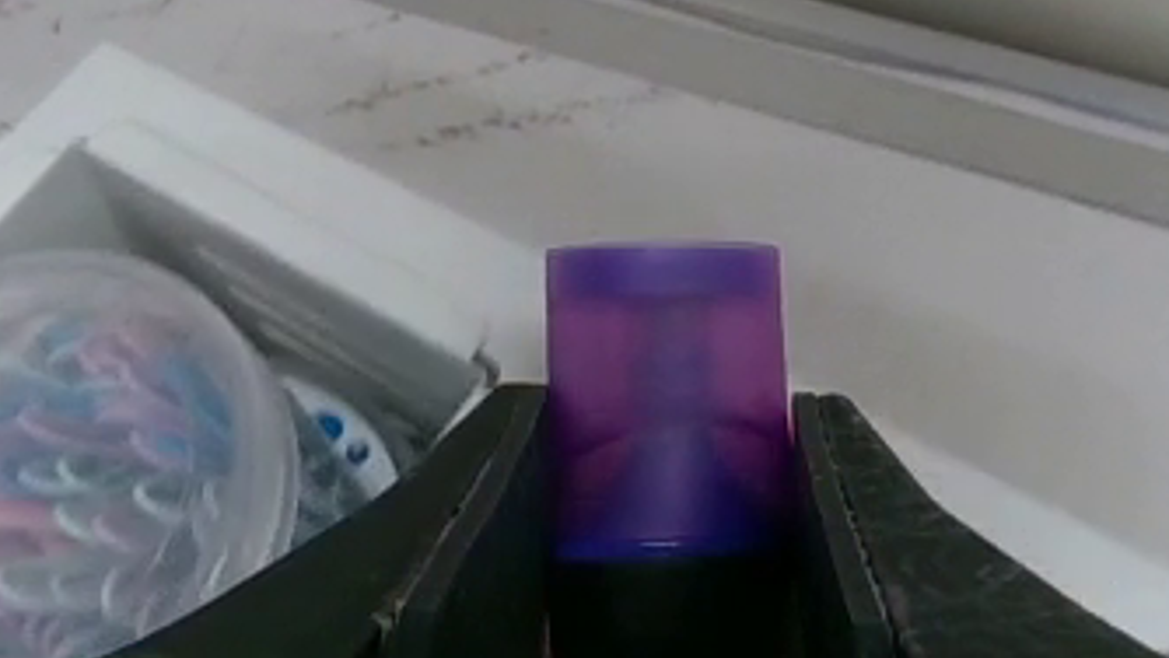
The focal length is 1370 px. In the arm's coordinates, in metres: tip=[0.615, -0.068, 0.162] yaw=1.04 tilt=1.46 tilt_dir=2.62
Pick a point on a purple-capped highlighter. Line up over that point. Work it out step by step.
Purple-capped highlighter: at (666, 355)
Going straight down, the gripper lands at: (674, 417)
Error right in the image ≈ 0.002 m
Error up in the image ≈ -0.003 m
Image right, in the arm's axes = (cos(yaw), sin(yaw)) = (cos(1.04), sin(1.04)) = (0.506, 0.862)
Image up, in the arm's axes = (-sin(yaw), cos(yaw)) = (-0.862, 0.506)
Move = error right × image right + error up × image up = 0.002 × (0.506, 0.862) + (-0.003) × (-0.862, 0.506) = (0.004, 0.000) m
Target = tip + move = (0.615, -0.068) + (0.004, 0.000) = (0.619, -0.068) m
Distance to move = √(0.004² + 0.000²) = 0.004 m
Already lined up (within 0.02 m)? 0.004 < 0.02, so yes
